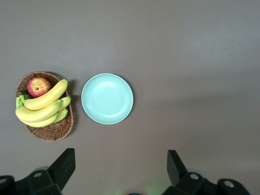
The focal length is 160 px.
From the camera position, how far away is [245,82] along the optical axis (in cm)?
59.9

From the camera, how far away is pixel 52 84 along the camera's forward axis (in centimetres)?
60.0

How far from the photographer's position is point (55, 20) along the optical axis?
569 mm

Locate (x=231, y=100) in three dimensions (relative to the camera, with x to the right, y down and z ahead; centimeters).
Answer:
(39.4, 0.7, 61.4)

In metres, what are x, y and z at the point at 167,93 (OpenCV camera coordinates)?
(0.140, -0.022, 0.614)

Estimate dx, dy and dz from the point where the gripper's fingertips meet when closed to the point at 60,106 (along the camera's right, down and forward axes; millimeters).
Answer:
(-242, -37, 391)

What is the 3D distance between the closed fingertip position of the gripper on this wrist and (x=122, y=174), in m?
0.59

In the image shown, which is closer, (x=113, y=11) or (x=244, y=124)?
(x=113, y=11)

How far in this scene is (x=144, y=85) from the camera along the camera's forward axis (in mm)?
610

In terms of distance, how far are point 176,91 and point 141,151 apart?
286 mm

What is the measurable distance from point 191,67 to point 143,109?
0.795ft

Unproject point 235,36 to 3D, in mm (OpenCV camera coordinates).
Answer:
(378, -228, 564)

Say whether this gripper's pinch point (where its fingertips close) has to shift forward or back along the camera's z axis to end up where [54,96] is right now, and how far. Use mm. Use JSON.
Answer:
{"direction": "forward", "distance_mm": 381}

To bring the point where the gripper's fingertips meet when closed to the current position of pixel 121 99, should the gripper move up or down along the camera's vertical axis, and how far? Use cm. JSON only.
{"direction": "up", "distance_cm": 6.0}

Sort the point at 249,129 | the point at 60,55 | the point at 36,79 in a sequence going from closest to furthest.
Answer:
the point at 36,79 < the point at 60,55 < the point at 249,129

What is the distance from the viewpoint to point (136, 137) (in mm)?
654

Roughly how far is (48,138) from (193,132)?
0.59 meters

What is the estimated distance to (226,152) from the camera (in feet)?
2.15

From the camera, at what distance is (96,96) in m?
0.62

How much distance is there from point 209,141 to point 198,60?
1.097 feet

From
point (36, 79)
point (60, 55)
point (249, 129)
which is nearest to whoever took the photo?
point (36, 79)

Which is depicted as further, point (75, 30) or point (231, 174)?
point (231, 174)

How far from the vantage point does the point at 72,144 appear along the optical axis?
0.67 metres

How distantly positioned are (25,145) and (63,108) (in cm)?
29.0

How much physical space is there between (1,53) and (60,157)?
26.75 inches

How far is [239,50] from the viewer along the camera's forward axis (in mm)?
574

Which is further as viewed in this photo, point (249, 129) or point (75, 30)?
point (249, 129)
